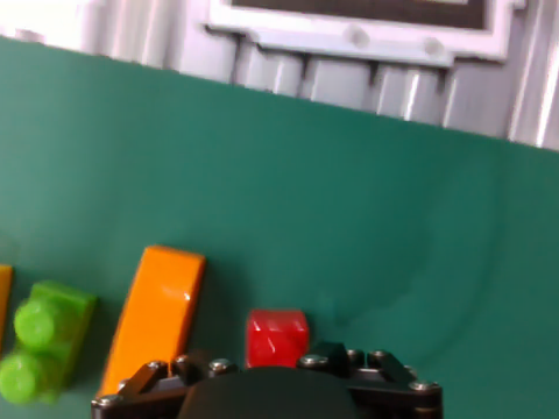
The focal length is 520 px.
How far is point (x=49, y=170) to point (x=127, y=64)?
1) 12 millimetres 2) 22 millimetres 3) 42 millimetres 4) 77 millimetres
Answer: 4)
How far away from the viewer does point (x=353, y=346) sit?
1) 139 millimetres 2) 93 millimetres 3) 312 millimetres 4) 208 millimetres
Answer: 3)
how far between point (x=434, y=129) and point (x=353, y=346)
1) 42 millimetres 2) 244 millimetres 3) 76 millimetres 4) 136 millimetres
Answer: 4)
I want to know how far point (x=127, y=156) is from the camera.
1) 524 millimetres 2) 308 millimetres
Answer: 2)
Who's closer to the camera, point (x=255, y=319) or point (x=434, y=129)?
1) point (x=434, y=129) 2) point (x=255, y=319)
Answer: 2)
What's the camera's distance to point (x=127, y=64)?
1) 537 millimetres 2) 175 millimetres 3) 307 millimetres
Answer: 3)
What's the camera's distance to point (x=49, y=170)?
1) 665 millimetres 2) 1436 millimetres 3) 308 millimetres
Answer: 3)
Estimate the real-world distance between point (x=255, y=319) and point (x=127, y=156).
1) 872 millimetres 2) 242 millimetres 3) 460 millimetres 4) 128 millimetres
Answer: 4)
